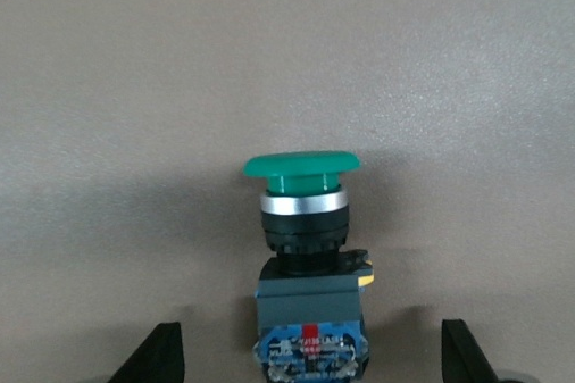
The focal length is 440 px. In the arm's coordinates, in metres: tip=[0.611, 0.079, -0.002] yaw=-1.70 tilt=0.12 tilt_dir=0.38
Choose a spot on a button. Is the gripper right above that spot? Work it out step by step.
Button: pixel (303, 269)
Spot straight below the gripper: (312, 328)
Error right in the image ≈ 0.000 m
Error up in the image ≈ 0.028 m
Image right, in the arm's axes = (cos(yaw), sin(yaw)) = (cos(-1.70), sin(-1.70)) = (-0.129, -0.992)
Image up, in the arm's axes = (-sin(yaw), cos(yaw)) = (0.992, -0.129)
Move = error right * image right + error up * image up = 0.000 * (-0.129, -0.992) + 0.028 * (0.992, -0.129) = (0.028, -0.004) m
Goal = tip + move = (0.611, 0.079) + (0.028, -0.004) = (0.639, 0.075) m
Distance to move = sqrt(0.028^2 + (-0.004)^2) = 0.028 m
Lined up (within 0.02 m)? 0.028 >= 0.02, so no
